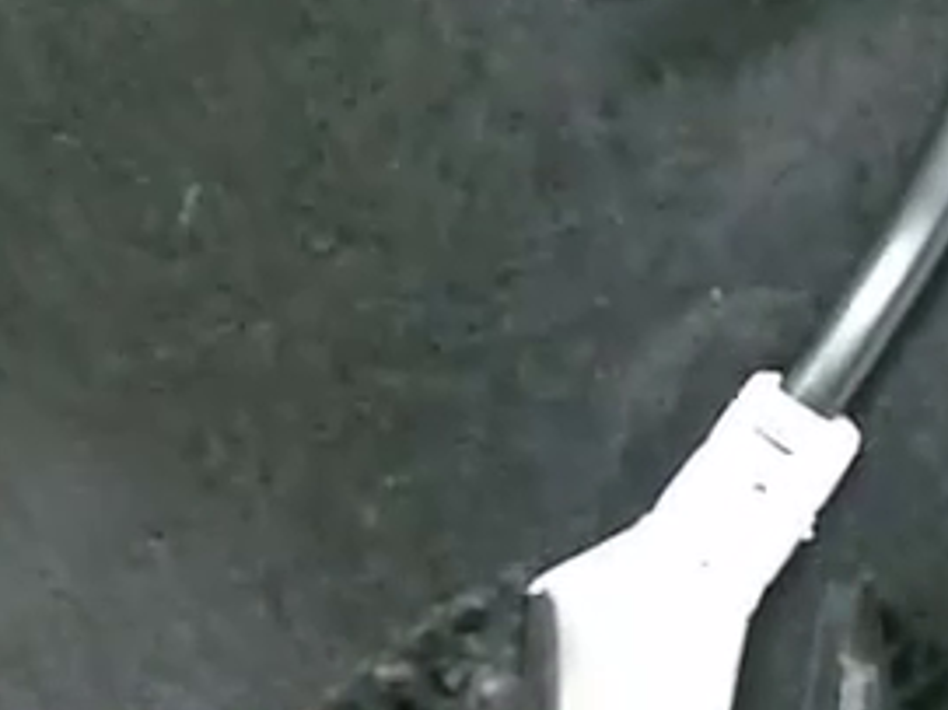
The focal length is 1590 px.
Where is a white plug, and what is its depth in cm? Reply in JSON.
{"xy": [648, 610], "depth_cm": 12.0}
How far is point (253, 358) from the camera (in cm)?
11.9
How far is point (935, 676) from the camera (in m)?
0.116
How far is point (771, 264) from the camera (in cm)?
11.4
